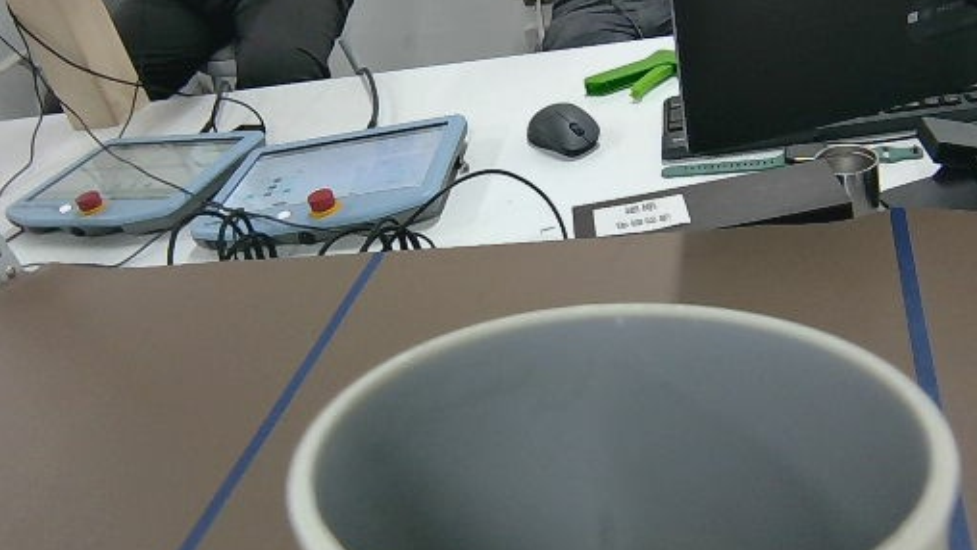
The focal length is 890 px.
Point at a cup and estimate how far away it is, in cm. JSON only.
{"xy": [618, 499], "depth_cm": 14.9}
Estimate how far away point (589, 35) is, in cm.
194.6
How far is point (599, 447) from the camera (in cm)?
14.8
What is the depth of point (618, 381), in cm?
14.4
